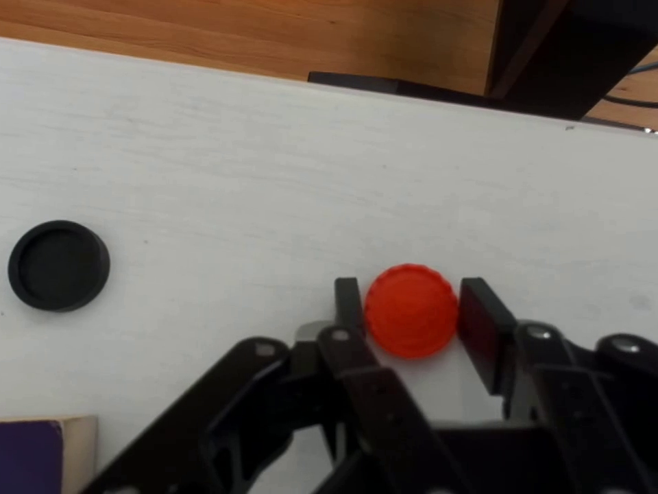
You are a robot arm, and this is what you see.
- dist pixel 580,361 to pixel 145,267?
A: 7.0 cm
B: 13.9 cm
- B
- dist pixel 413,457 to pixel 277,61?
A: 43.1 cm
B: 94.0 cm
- B
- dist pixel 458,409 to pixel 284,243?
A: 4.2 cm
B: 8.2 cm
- B
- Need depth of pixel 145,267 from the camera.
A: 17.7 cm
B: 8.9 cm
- A
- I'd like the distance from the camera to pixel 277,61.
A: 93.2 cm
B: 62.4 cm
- A
